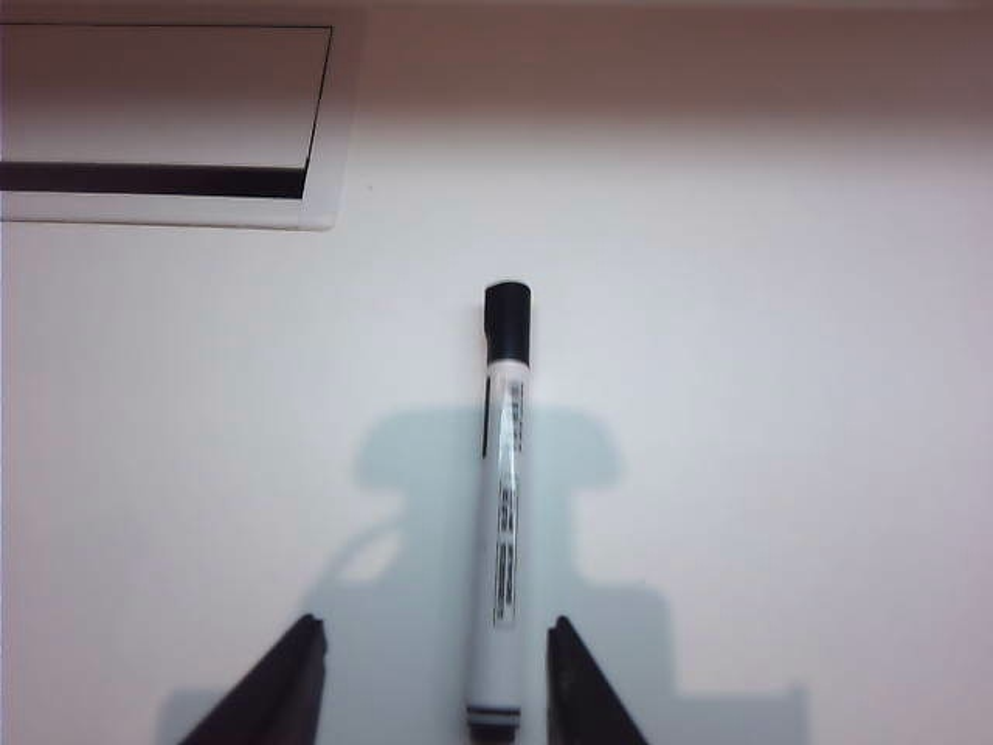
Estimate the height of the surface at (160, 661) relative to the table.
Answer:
0.0 centimeters
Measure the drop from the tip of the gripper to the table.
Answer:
13.3 centimeters
